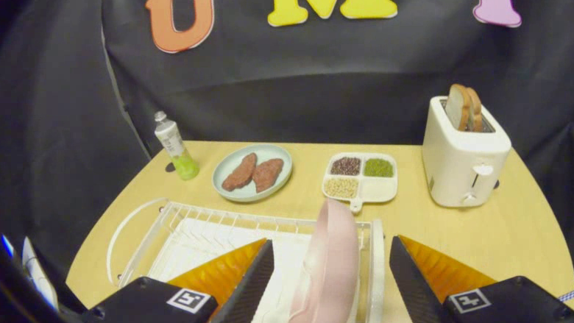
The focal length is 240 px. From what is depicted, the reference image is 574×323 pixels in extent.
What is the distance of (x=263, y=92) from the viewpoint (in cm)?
68.4

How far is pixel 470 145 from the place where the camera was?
28.6 centimetres

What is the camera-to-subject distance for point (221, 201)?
0.533 m

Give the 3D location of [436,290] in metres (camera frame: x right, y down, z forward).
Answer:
(0.060, 0.068, 0.073)

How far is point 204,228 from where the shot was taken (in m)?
0.457

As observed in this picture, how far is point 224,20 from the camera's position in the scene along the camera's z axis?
556 millimetres

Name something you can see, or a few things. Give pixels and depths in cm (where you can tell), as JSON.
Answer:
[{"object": "small bottle", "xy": [174, 145], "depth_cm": 55.3}, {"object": "white wire dish rack", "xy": [374, 291]}, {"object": "pink plate", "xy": [326, 280]}]

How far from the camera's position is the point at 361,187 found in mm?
470

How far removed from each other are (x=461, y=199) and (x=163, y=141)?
0.671m

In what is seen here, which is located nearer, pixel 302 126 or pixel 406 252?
pixel 406 252

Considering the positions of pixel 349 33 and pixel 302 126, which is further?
pixel 302 126

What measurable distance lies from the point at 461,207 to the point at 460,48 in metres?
0.475

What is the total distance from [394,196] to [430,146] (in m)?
0.147

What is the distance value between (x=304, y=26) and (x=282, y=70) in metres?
0.157

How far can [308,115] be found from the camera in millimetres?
694

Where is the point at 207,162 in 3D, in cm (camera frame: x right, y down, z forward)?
(-24.6, 0.5, 69.8)

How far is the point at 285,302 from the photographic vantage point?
0.989ft

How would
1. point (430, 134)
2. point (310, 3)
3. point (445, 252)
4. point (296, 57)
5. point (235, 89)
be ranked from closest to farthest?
point (445, 252), point (430, 134), point (310, 3), point (296, 57), point (235, 89)
